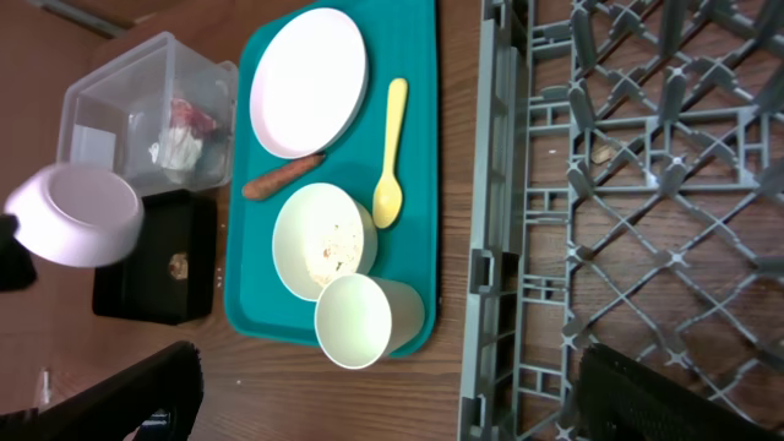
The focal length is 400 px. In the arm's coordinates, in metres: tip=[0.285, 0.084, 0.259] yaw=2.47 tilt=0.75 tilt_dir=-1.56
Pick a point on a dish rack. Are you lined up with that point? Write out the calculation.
Dish rack: pixel (627, 259)
Spot straight below the gripper: (551, 301)
Offset right in the picture ≈ 0.054 m
Offset up in the picture ≈ 0.033 m
Picture right, in the arm's axes = (cos(yaw), sin(yaw)) = (cos(2.47), sin(2.47)) = (-0.783, 0.622)
Picture up, in the arm's axes = (-sin(yaw), cos(yaw)) = (-0.622, -0.783)
Move = offset right × picture right + offset up × picture up = 0.054 × (-0.783, 0.622) + 0.033 × (-0.622, -0.783) = (-0.063, 0.008) m
Target = tip + move = (0.285, 0.084) + (-0.063, 0.008) = (0.222, 0.092) m
Length of the move = √((-0.063)² + 0.008²) = 0.064 m
Lined up (within 0.02 m)? 0.064 ≥ 0.02, so no
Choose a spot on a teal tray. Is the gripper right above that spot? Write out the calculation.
Teal tray: pixel (267, 314)
Spot straight below the gripper: (551, 301)
Offset right in the picture ≈ -0.333 m
Offset up in the picture ≈ -0.033 m
Picture right, in the arm's axes = (cos(yaw), sin(yaw)) = (cos(2.47), sin(2.47)) = (-0.783, 0.622)
Picture up, in the arm's axes = (-sin(yaw), cos(yaw)) = (-0.622, -0.783)
Move = offset right × picture right + offset up × picture up = -0.333 × (-0.783, 0.622) + (-0.033) × (-0.622, -0.783) = (0.281, -0.181) m
Target = tip + move = (0.285, 0.084) + (0.281, -0.181) = (0.566, -0.097) m
Length of the move = √(0.281² + (-0.181)²) = 0.334 m
Lined up (within 0.02 m)? 0.334 ≥ 0.02, so no
